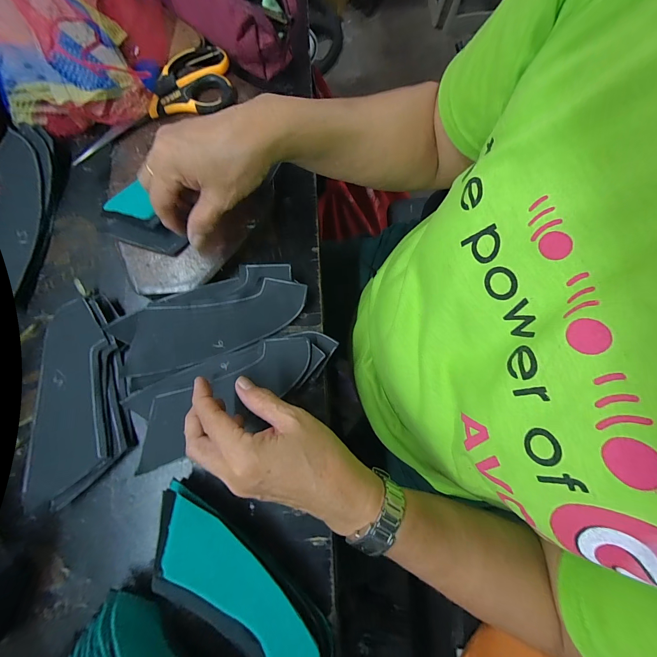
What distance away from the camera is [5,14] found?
33.3 cm

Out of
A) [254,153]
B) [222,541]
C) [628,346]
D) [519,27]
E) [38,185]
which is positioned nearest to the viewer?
[628,346]

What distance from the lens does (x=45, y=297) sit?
327 mm

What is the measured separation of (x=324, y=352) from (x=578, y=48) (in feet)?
0.846

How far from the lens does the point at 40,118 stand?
1.126 ft

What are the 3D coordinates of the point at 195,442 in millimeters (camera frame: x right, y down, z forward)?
(-100, 86, 230)

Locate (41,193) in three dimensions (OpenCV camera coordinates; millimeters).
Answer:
(-315, -148, 337)

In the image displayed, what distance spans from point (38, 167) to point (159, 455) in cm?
33.9

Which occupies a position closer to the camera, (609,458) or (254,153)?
(609,458)

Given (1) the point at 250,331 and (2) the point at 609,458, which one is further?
(1) the point at 250,331

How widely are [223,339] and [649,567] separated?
1.070ft

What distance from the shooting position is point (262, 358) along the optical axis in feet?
1.017

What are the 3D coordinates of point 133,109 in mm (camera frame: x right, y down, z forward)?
(-206, -232, 324)

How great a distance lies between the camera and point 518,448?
0.182 m

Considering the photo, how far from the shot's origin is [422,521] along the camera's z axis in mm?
224

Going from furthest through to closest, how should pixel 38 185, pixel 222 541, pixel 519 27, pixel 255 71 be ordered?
pixel 255 71 > pixel 38 185 > pixel 222 541 > pixel 519 27

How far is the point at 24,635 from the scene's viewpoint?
27.0cm

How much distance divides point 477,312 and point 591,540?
0.135 m

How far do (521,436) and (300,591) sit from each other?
0.238 metres

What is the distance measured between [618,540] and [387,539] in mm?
128

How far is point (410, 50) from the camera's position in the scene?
49.85 inches

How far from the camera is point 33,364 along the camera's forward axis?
0.313 meters

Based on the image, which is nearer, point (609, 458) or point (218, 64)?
point (609, 458)
